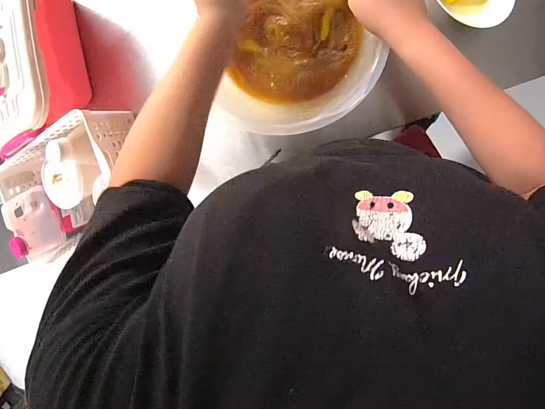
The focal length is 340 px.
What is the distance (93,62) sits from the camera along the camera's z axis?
0.49 m

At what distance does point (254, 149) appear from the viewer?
492mm

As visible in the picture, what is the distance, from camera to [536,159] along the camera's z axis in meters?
0.22

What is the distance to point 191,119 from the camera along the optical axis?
0.997 feet

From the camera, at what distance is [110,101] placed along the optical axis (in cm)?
51.4

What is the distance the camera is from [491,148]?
0.25 metres

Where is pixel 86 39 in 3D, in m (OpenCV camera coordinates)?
(-0.331, -0.268, 0.477)

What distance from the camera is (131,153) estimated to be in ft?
1.01

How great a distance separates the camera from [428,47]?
26.8 centimetres

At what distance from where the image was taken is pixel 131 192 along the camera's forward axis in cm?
28.5

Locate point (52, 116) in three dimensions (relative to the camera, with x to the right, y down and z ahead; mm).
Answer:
(-348, -124, 442)

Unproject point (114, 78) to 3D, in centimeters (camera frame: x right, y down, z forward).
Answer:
(-27.2, -20.2, 50.5)
